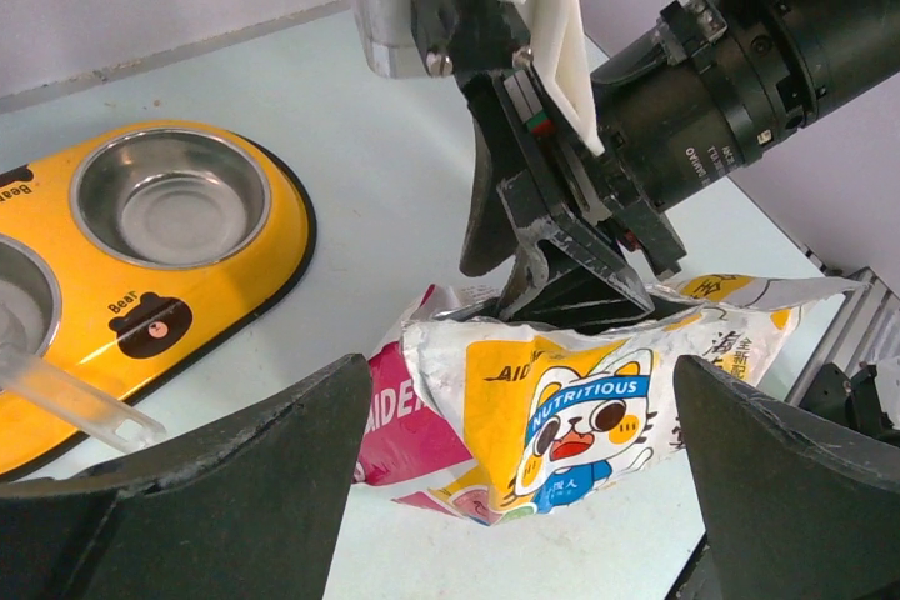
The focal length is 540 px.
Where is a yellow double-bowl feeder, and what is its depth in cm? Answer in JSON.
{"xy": [155, 221], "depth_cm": 45.6}
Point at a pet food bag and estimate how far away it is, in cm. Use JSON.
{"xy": [523, 411], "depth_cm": 27.4}
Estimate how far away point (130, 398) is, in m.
0.40
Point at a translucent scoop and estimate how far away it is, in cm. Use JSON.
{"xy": [25, 375], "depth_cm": 33.6}
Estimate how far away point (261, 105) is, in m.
0.56
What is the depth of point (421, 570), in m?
0.42
